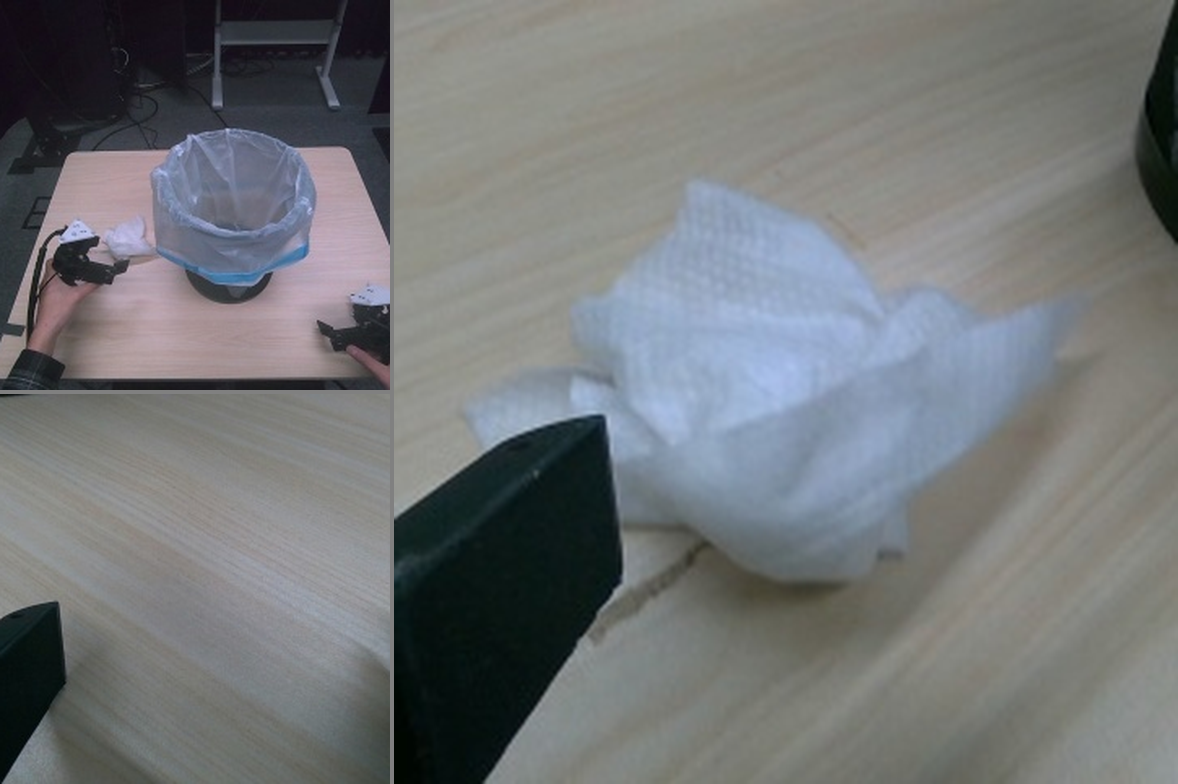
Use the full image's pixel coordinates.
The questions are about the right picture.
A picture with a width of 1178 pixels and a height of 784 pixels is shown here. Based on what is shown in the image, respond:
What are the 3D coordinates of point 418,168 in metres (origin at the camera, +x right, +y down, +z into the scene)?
(-0.111, -0.069, 0.237)

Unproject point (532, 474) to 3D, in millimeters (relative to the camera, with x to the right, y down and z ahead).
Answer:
(-25, 8, 76)

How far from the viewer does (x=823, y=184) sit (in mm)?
228

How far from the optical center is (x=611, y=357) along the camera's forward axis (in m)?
0.169

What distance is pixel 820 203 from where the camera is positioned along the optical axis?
0.731 ft

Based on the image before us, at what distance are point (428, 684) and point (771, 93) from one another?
0.236m

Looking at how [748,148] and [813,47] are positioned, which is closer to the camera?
[748,148]

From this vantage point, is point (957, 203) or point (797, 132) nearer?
point (957, 203)

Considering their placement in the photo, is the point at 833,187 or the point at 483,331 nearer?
the point at 483,331

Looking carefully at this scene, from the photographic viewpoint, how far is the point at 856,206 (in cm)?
22.2

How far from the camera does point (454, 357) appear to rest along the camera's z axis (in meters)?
0.194

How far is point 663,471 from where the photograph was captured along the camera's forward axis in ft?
0.418

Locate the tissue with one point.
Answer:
[777, 394]

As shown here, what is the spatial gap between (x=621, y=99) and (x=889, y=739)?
0.723 feet

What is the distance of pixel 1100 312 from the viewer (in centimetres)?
19.4

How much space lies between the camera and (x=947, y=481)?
166 millimetres

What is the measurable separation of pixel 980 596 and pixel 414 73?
0.256 m

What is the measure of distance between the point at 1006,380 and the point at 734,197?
0.092 metres
